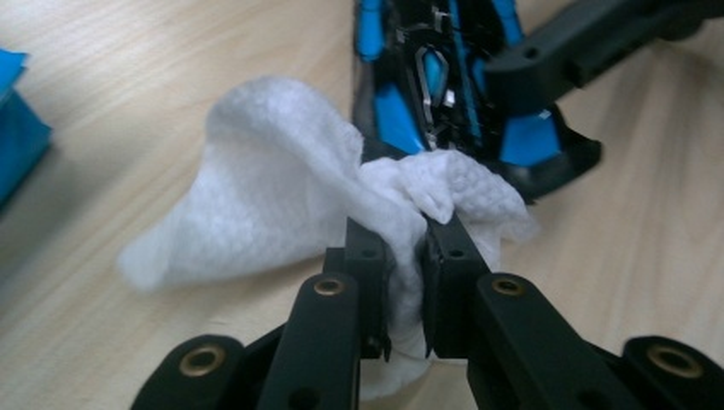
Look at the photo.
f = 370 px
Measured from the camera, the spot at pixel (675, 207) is 13.6 cm away.
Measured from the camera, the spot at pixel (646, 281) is 12.0 cm away.
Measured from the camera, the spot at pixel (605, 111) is 15.8 cm away.
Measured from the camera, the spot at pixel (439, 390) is 9.4 cm away.
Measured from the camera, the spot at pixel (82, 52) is 14.9 cm away.
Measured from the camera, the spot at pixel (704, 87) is 17.1 cm away.
